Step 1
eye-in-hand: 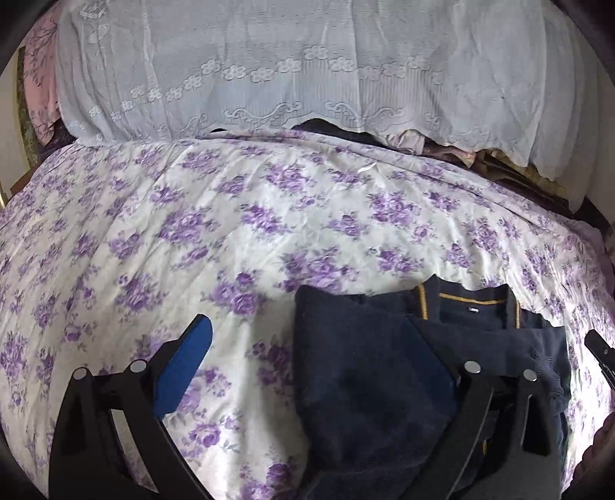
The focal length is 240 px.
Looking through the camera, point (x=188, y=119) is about 18.4 inches away.
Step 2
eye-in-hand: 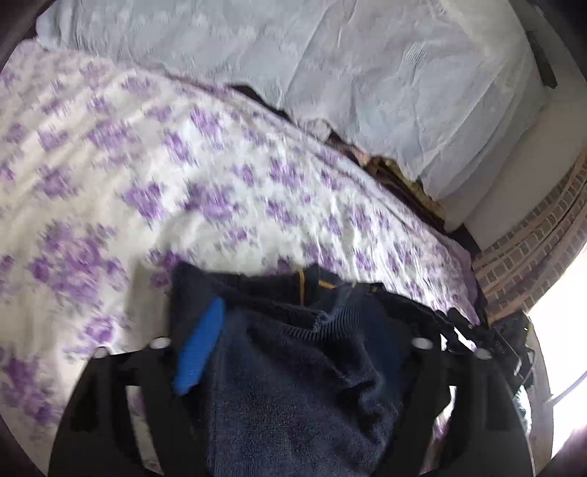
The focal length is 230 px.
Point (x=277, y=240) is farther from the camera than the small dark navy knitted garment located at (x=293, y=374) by 4.8 inches.
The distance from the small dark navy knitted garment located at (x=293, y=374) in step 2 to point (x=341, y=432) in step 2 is 2.7 inches.
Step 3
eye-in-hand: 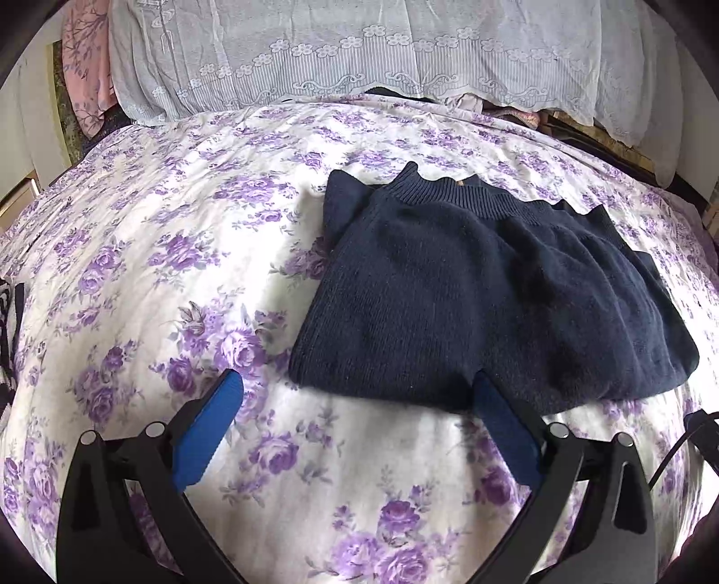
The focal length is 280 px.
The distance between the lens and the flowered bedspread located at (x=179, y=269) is 5.9 inches.
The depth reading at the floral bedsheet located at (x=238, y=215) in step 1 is 10.3 inches.
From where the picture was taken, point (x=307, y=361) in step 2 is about 6.1 inches away.
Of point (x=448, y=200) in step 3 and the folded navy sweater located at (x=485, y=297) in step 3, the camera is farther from point (x=448, y=200) in step 3.
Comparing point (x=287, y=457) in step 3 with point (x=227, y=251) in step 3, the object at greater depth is point (x=227, y=251) in step 3.
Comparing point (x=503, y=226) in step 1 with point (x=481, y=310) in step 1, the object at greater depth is point (x=503, y=226) in step 1.
